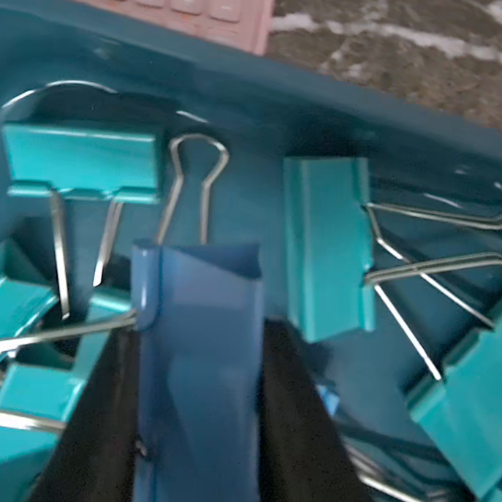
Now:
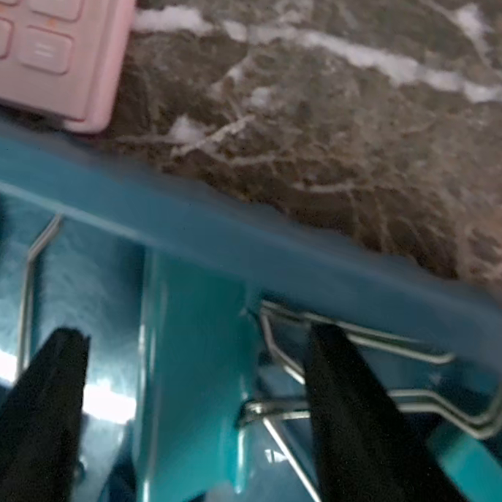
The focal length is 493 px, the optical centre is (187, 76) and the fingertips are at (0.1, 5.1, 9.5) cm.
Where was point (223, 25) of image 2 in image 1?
[327, 24]
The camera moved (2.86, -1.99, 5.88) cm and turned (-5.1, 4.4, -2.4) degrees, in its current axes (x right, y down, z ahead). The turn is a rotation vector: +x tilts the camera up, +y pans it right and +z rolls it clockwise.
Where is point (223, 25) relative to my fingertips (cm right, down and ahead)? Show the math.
Same point in image 1: (327, 24)
Lens distortion: small
Corrected for the turn = (327, 24) rotated by (5.1, -4.4, 2.4) degrees = (291, -14)
Shift in x = 291 - 223 = 68 px
Pixels from centre = 291 - 187 = 104 px
Depth = (focal length × move right - pixels from centre × move ahead) / shift = (493 × 2.86 - 104 × 5.88) / 68 = (1409.98 - 611.52) / 68 = 798.46 / 68 = 11.7 cm
Right of the camera = (x - centre x) × depth / focal length = (223 - 187) × 11.7 / 493 = 0.9 cm
Down from the camera = (y - centre y) × depth / focal length = (25 - 76) × 11.7 / 493 = -1.2 cm
From the fingertips = (right, down, depth) - fingertips = (0.9, -1.2, 11.7) - (0.1, 5.1, 9.5) = (0.8, -6.3, 2.2) cm
If I closed now, would that point be between the fingertips? no
